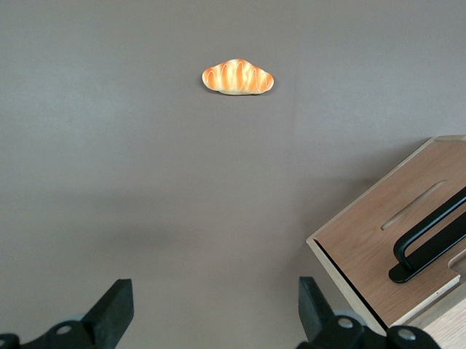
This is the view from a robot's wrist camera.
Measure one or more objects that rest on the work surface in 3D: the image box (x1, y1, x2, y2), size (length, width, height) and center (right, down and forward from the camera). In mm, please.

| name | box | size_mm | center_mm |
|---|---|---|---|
| orange croissant | [202, 59, 274, 95] | [130, 62, 33] | [9, -183, 536] |

